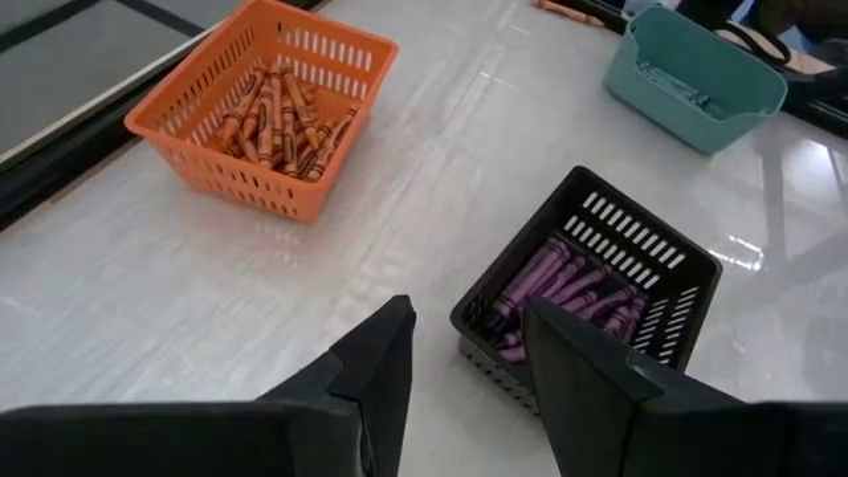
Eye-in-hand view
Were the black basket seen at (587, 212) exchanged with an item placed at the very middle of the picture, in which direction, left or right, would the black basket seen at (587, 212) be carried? left
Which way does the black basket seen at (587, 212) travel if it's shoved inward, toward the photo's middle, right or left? left
